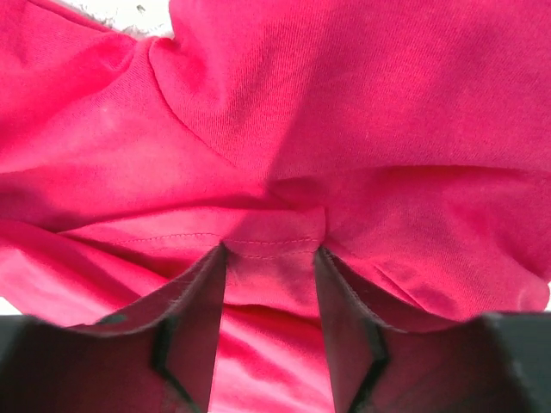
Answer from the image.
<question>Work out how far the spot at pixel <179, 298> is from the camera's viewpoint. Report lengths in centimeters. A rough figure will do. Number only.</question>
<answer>9</answer>
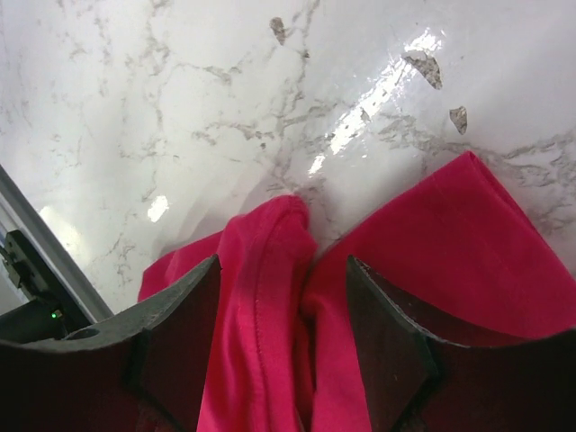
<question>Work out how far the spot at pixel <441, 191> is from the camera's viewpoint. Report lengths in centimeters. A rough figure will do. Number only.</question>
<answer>12</answer>
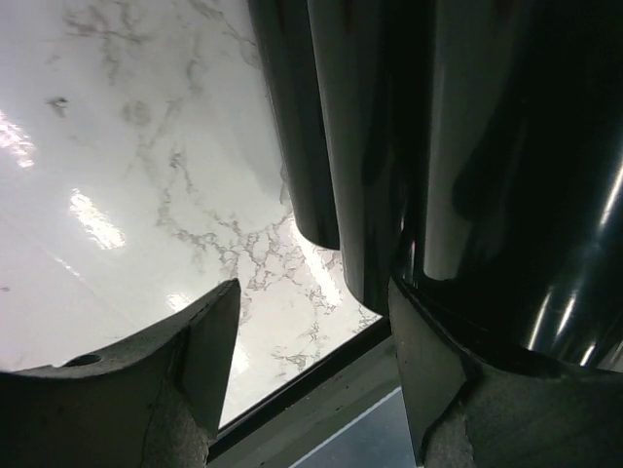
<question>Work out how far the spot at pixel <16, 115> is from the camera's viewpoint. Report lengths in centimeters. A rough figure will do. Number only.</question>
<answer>16</answer>
